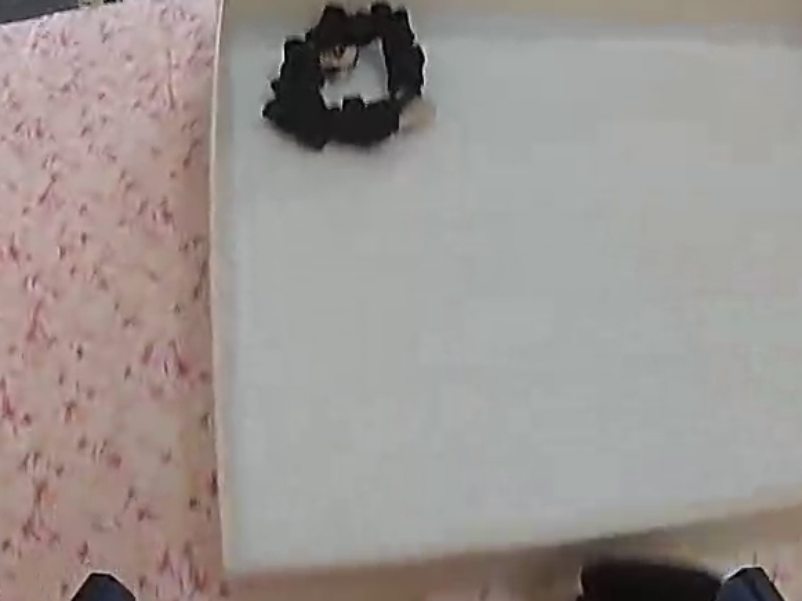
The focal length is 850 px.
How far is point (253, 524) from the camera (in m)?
0.212
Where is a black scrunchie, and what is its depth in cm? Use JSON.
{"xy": [301, 113], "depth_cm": 28.9}
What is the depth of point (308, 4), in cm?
31.1
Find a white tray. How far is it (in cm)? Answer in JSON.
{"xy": [654, 282], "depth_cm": 26.7}
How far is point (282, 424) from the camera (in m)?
0.229
